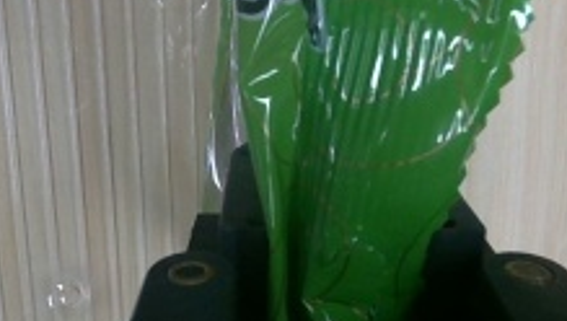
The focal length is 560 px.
The camera sees the surface at (x=348, y=210) at a depth of 7 cm.
The surface at (x=203, y=47) and the surface at (x=353, y=239) sit about 14 cm from each other.
The depth of the surface at (x=353, y=239) is 7 cm.
